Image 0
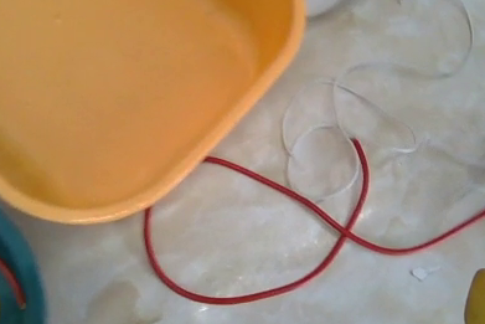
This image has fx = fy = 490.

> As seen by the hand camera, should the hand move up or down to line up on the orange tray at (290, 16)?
up
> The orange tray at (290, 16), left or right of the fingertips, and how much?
right by 0.027 m
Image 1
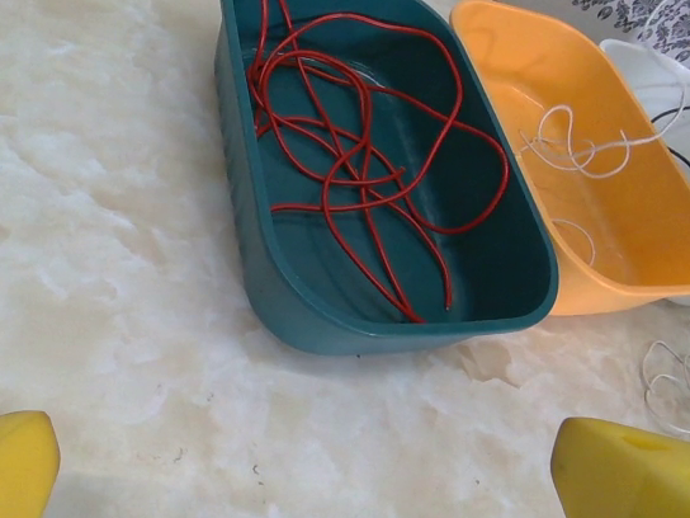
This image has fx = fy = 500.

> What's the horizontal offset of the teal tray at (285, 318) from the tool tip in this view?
left by 0.008 m
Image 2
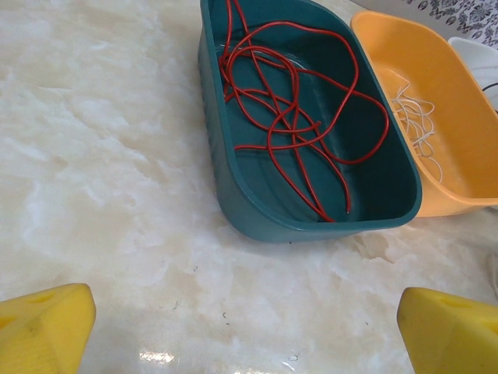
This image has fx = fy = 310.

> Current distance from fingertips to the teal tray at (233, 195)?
roughly 0.106 m
